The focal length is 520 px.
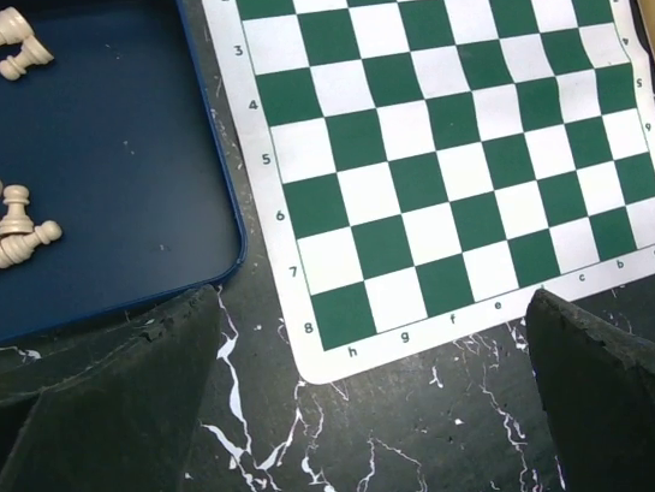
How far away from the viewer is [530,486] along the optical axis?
1.177 feet

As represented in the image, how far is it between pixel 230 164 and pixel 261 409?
0.155 metres

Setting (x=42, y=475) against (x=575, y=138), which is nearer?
(x=42, y=475)

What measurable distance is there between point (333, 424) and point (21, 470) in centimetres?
28.2

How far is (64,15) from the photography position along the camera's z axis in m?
0.326

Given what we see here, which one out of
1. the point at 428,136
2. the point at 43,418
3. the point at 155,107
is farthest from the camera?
the point at 428,136

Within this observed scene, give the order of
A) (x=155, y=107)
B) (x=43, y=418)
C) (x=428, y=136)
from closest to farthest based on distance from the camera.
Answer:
1. (x=43, y=418)
2. (x=155, y=107)
3. (x=428, y=136)

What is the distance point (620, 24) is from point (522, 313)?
0.835 feet

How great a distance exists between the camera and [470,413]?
354 mm

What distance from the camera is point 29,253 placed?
12.06 inches

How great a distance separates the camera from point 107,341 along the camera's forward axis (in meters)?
0.104

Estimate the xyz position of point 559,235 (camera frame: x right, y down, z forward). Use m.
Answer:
(0.175, -0.008, 0.375)

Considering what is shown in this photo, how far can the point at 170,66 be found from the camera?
13.18 inches

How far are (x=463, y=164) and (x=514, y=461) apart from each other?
0.704 feet

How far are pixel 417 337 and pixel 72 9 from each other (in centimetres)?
29.8

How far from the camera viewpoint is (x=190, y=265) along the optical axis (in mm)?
328

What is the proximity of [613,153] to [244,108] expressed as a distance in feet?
0.933

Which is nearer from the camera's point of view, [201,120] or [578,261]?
[201,120]

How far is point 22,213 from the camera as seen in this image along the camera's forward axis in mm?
307

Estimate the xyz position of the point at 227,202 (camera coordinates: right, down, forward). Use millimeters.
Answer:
(-61, -27, 334)

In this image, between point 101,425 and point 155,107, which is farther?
point 155,107

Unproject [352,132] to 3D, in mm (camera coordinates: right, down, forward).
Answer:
(18, -77, 351)

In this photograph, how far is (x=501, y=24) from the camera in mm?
379
